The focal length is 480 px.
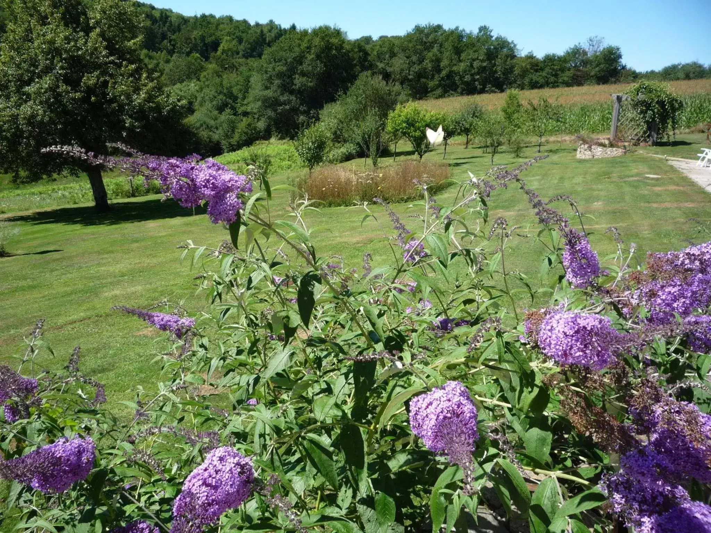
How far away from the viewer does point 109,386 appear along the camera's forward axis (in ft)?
16.2

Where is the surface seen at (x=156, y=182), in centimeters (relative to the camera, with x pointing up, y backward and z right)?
(28, -162, -67)

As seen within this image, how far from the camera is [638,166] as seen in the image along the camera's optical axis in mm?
15070

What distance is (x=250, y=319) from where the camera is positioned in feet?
7.72

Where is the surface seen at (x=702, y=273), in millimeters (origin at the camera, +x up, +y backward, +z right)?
(-23, -1633, 1175)

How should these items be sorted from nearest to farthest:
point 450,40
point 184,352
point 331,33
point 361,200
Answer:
point 184,352
point 361,200
point 331,33
point 450,40

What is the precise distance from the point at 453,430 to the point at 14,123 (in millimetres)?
20231

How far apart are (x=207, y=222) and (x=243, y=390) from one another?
527 inches

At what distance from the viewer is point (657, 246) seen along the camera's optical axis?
7.29m

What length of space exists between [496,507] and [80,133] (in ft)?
62.4

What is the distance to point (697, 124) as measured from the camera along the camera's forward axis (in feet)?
81.4

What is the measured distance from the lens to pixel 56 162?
57.5 feet

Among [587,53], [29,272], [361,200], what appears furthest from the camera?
[587,53]

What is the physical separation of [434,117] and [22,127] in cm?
1693

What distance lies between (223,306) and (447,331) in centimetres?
103

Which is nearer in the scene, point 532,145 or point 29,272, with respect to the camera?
point 29,272

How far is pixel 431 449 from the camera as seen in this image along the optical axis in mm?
1197

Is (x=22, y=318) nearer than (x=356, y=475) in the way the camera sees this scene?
No

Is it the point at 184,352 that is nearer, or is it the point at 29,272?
the point at 184,352

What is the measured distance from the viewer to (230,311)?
2252mm

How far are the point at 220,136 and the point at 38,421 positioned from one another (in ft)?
159

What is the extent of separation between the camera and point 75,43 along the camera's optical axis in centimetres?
1730

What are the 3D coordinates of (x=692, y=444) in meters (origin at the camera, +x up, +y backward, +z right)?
(-0.45, -1.21, 0.85)
